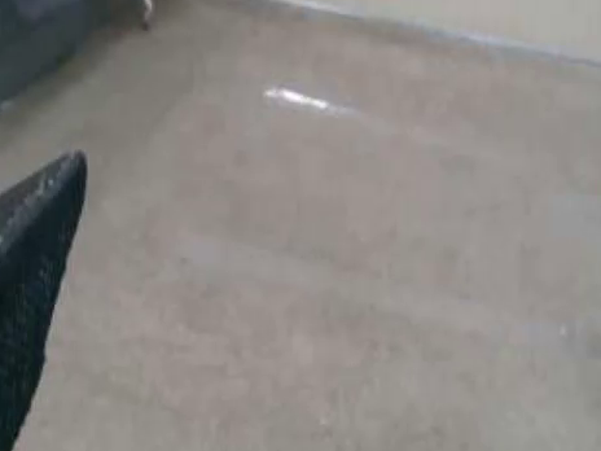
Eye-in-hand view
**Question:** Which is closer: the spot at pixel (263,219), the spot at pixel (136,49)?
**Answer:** the spot at pixel (263,219)

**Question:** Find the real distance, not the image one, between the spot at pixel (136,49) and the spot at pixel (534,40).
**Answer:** 87.6 centimeters

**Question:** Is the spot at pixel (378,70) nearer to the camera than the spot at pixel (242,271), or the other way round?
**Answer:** the spot at pixel (242,271)

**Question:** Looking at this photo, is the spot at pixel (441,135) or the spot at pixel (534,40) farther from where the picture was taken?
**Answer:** the spot at pixel (534,40)

